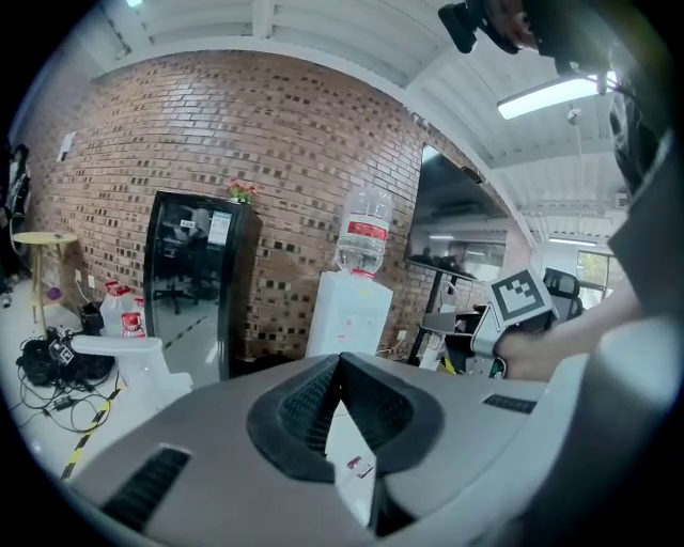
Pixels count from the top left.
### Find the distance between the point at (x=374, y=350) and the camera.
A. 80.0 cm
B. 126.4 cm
A

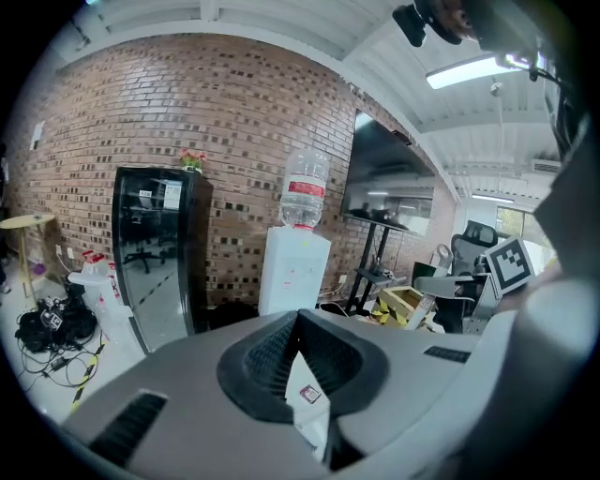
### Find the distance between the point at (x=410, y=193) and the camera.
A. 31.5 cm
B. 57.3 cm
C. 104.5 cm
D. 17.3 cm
C

